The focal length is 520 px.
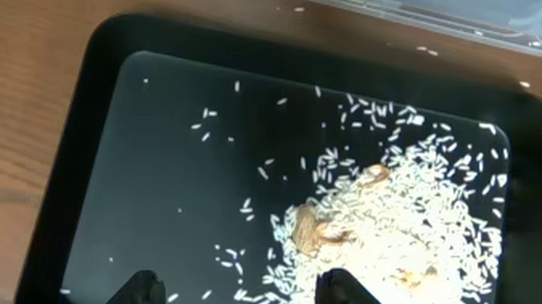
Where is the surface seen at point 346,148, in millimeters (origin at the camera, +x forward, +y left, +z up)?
(325, -45, 3)

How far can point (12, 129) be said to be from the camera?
1.029 ft

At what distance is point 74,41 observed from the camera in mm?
325

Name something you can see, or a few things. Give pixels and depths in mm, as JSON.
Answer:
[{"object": "black tray", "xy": [87, 222], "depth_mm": 306}]

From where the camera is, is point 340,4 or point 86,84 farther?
point 340,4

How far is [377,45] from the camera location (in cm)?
33.7

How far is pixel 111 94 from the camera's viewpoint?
0.317m

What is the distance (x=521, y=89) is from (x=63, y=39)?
0.295 metres

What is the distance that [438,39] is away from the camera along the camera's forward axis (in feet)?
1.119

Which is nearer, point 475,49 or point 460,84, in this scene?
point 460,84

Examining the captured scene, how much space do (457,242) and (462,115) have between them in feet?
0.254

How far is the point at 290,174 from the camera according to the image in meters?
0.319

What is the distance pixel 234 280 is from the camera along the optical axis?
1.011 feet

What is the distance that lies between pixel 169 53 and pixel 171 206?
0.311 ft

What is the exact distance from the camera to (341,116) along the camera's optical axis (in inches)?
12.89

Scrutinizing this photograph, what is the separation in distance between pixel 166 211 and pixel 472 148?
0.626 feet

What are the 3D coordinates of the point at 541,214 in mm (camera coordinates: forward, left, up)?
(313, -154, -35)

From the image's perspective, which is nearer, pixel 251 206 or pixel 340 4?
pixel 251 206
